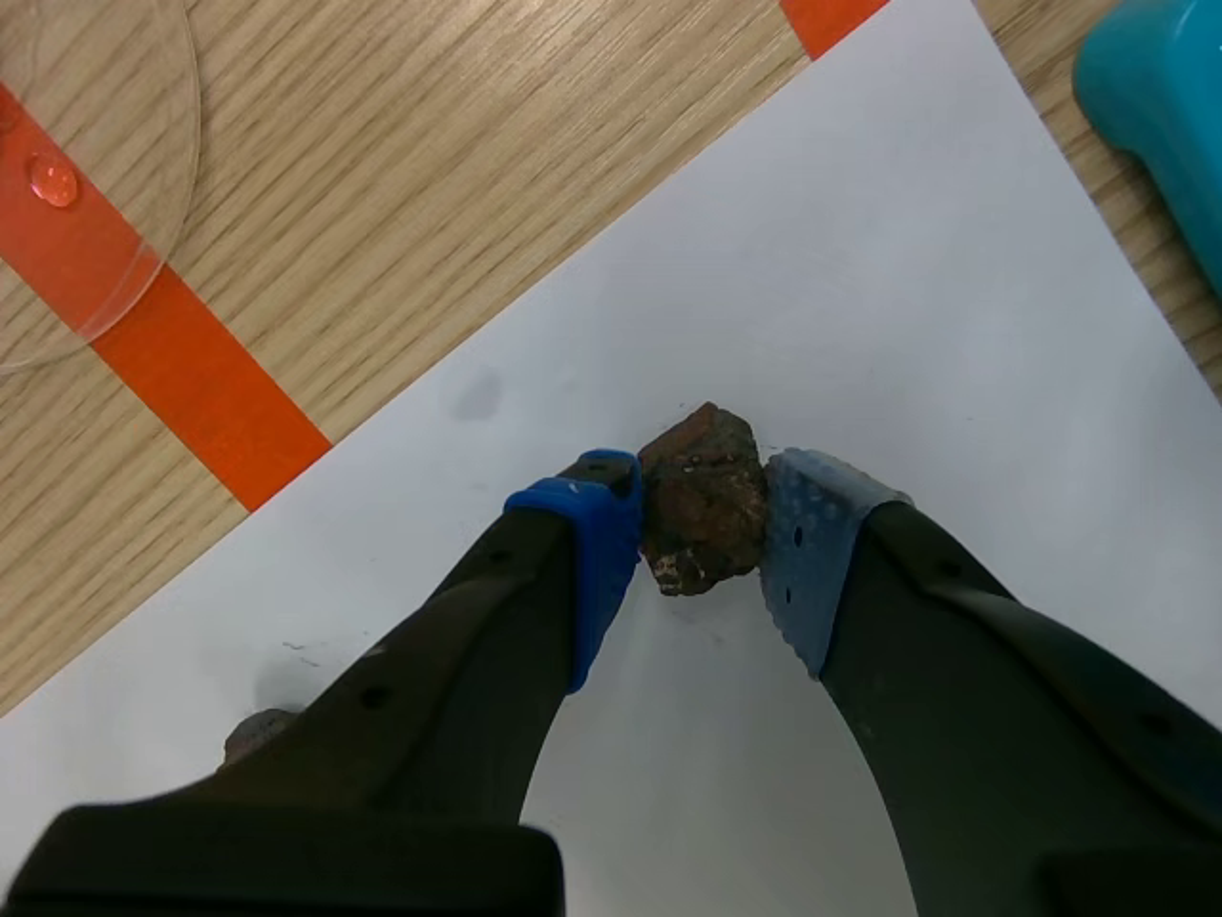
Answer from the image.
1. Please work out how wide the mineral is. (Unit: centimetres)
2.1cm.
2. How far off is the white paper from whoever took this picture in centimetres?
11.6cm.
3. Tell me the distance between the camera and the blue tube rack. (Unit: centimetres)
9.8cm.
